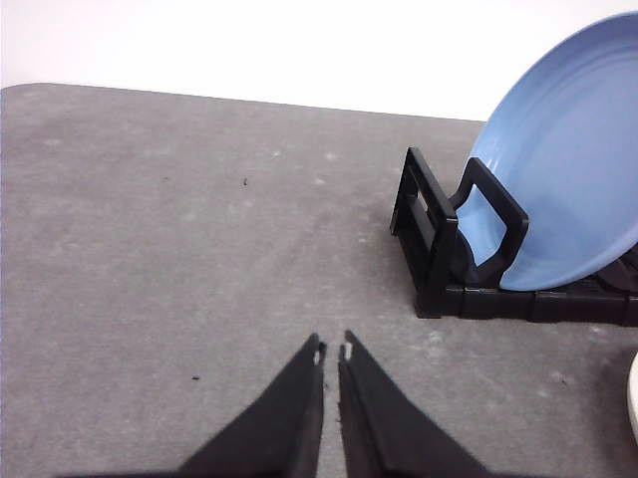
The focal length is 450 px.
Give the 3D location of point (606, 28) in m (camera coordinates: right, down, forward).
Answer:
(0.189, -0.145, 0.311)

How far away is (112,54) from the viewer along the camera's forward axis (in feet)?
2.16

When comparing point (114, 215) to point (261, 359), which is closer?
point (261, 359)

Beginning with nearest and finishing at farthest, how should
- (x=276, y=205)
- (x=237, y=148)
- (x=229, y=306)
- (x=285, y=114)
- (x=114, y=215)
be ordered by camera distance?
(x=229, y=306)
(x=114, y=215)
(x=276, y=205)
(x=237, y=148)
(x=285, y=114)

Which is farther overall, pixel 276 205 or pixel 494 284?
pixel 276 205

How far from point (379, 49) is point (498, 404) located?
0.56m

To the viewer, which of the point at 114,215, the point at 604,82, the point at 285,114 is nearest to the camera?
the point at 604,82

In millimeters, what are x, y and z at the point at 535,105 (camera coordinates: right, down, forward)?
(170, -112, 380)

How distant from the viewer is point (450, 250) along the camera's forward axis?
291mm

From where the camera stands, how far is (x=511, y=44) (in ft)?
2.22

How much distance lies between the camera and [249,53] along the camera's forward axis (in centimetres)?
66.6

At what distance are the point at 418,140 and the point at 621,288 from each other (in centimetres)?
36.0

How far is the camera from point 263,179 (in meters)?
0.47

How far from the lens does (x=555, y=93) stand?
1.204 feet

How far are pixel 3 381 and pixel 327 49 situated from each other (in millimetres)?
582

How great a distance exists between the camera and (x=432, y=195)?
31.1cm

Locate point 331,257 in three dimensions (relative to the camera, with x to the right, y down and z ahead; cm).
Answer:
(0.0, 1.6, 36.7)

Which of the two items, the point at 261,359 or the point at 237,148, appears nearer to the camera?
the point at 261,359

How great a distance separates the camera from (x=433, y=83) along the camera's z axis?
701 millimetres

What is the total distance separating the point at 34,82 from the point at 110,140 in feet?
0.90

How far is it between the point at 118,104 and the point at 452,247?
53.6 centimetres

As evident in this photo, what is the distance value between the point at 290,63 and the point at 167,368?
21.19 inches

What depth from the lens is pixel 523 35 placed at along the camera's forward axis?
2.194 feet
